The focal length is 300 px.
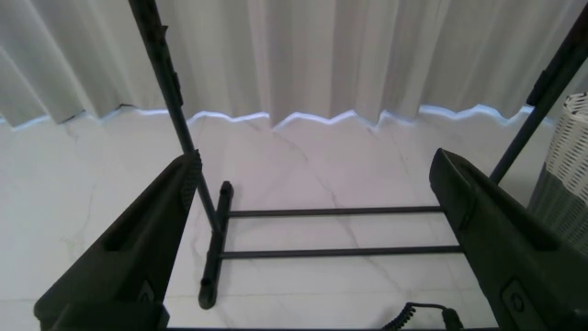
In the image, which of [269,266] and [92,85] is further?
[92,85]

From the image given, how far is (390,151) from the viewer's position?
1.173m

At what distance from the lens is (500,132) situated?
4.121 ft

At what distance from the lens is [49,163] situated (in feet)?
3.770

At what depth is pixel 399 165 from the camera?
3.659 ft

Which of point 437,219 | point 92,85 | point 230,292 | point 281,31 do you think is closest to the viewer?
point 230,292

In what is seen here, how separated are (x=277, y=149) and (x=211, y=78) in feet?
1.333

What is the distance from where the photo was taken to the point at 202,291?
74.9 centimetres

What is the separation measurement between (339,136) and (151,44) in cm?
89.8

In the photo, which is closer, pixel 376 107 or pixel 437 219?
pixel 437 219

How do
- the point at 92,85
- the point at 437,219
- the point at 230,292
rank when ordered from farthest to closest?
the point at 92,85 → the point at 437,219 → the point at 230,292

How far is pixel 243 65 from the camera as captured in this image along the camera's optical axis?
1.178 meters

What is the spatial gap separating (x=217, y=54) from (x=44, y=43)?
63.2 centimetres

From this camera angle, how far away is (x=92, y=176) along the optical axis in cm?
109.4

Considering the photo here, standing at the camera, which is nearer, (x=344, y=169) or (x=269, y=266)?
(x=269, y=266)

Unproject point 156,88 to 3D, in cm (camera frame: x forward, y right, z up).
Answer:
(121.3, -56.2, 32.2)

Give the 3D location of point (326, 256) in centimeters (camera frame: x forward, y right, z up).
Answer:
(84.7, 9.3, -25.2)

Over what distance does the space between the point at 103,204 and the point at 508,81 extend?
5.338 feet

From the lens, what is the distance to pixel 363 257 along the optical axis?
84.5 centimetres

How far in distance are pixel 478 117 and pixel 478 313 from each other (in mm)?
917

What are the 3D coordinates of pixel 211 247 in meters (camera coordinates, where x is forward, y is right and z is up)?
(0.836, -0.231, -0.226)

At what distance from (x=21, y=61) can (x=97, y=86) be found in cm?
25.4

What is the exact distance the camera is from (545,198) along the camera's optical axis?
66.2cm
